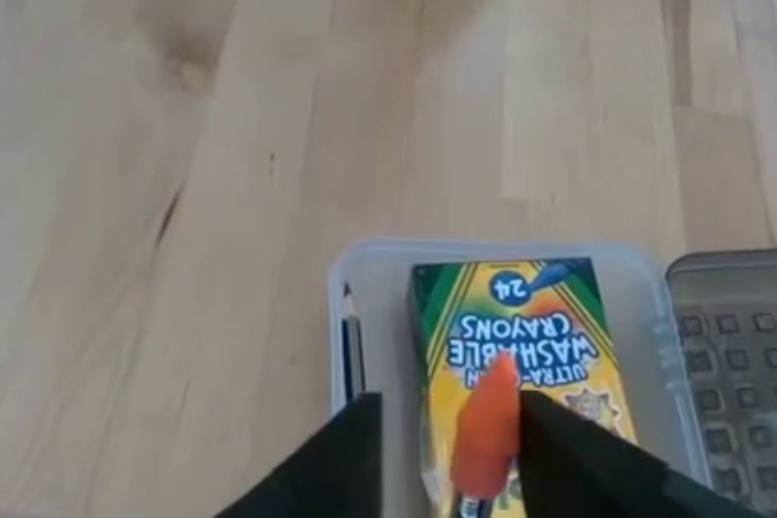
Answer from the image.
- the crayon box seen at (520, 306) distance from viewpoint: 229 millimeters
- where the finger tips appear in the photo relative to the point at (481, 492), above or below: Above
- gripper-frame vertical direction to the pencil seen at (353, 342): Down
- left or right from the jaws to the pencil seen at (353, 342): Left
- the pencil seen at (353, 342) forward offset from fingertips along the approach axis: 135 millimeters
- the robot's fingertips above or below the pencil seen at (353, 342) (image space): Below
